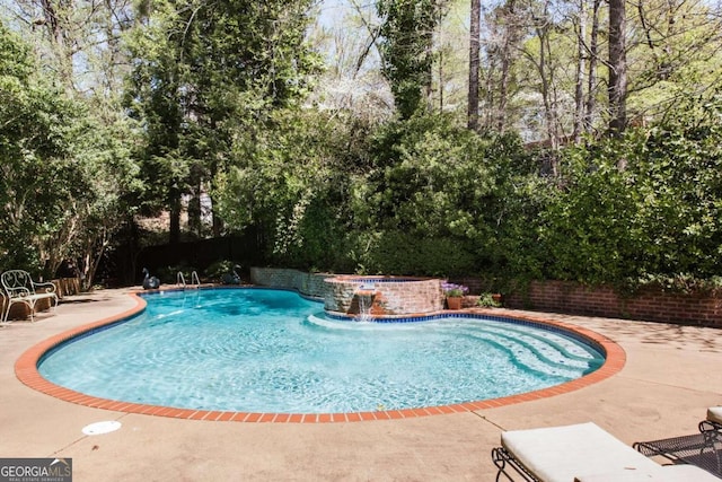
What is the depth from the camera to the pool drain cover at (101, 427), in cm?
358.4
